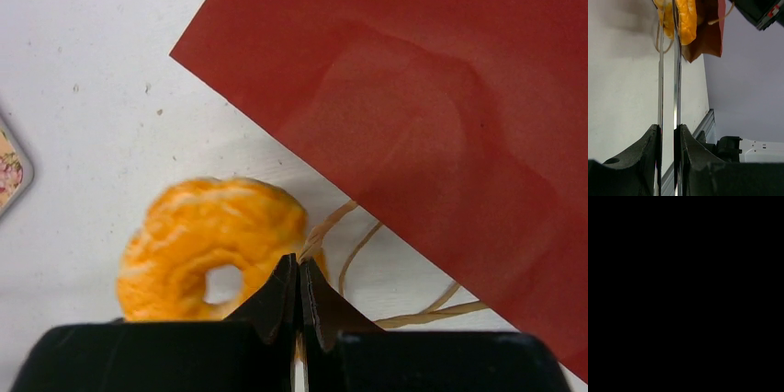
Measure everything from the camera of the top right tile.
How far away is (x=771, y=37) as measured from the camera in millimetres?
635

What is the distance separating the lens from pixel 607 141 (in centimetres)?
22.7

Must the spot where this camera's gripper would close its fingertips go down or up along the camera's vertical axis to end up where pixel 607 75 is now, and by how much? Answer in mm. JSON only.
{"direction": "up", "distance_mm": 59}

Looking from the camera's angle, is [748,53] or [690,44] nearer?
[690,44]

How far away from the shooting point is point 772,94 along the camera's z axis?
69.0 centimetres

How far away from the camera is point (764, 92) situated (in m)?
0.700

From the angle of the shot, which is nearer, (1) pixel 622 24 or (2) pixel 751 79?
(1) pixel 622 24

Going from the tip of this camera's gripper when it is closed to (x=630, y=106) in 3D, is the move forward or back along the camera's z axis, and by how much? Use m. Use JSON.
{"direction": "forward", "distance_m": 0.127}

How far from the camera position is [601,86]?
0.222 meters

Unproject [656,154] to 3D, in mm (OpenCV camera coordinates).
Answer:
(-20, 39, 107)

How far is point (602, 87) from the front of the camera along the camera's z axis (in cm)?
22.3

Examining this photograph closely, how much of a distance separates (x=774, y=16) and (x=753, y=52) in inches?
17.11

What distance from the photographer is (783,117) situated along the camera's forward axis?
69.8 centimetres

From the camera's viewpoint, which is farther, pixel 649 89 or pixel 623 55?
pixel 649 89

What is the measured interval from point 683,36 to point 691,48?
10.75 inches

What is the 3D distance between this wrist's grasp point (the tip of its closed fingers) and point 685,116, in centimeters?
35.1

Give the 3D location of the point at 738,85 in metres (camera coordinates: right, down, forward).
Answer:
(0.240, -0.058, 0.732)

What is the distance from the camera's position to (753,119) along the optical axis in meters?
0.750

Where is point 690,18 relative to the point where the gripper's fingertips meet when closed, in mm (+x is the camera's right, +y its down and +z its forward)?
(19, -136, 73)

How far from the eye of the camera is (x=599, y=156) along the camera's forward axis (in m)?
0.215

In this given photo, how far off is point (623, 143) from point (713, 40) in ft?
1.131

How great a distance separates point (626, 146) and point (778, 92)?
2.139ft

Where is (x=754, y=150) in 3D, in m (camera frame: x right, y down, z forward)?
(0.190, 0.147, 0.448)

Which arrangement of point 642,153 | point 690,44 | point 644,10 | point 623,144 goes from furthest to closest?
point 690,44 > point 644,10 > point 623,144 > point 642,153

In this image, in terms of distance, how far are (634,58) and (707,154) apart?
0.835 feet

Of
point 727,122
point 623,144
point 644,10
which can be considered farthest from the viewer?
point 727,122

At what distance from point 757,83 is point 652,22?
53.3 cm
